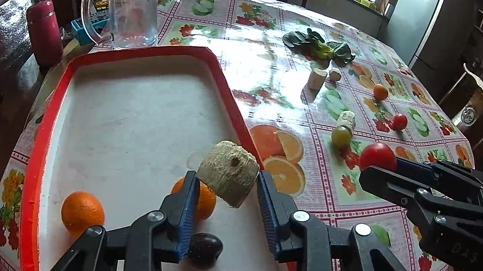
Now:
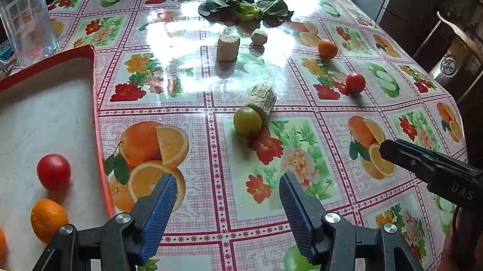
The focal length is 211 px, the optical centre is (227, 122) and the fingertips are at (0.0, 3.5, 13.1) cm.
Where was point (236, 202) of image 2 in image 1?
[336, 192]
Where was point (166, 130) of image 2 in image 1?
[284, 134]
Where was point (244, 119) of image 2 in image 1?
[340, 135]
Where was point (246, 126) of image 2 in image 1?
[342, 140]
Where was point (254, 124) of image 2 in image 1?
[347, 139]
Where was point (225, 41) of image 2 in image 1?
[318, 74]
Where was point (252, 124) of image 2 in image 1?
[345, 139]
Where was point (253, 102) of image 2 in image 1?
[345, 124]
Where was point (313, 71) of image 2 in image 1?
[371, 108]
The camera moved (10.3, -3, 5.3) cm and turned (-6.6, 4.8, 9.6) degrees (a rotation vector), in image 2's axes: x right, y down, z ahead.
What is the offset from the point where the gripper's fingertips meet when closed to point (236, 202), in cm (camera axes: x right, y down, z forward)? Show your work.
Match in image 1: (336, 192)
Lens distortion: too large to triangulate
Depth ~ 15.9 cm
Right of the camera ~ 0.7 cm
Down from the camera ~ 6.3 cm
From the fingertips = (right, down, depth) - fingertips = (0.7, 6.3, 15.9) - (0.0, 3.5, 13.1) = (0.7, 2.8, 2.8) cm
Is that point where the fingertips would close? no
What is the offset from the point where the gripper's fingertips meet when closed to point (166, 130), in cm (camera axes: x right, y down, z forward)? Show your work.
Match in image 1: (284, 134)
Lens distortion: small
Corrected for the turn = (284, 134) rotated by (6.6, -4.8, -9.6) degrees = (265, 102)
Disparity in x = 265 - 166 = 99 px
Pixels from centre = 265 - 227 = 38 px
Depth = (focal length * move right - pixels from centre * move ahead) / disparity = (211 * 10.3 - 38 * 5.3) / 99 = (2173.3 - 201.4) / 99 = 1971.9 / 99 = 19.9 cm
Right of the camera ~ -5.9 cm
Down from the camera ~ 0.8 cm
From the fingertips = (right, down, depth) - fingertips = (-5.9, 0.8, 19.9) - (0.0, 3.5, 13.1) = (-5.9, -2.7, 6.8) cm
Is that point where the fingertips would close? no
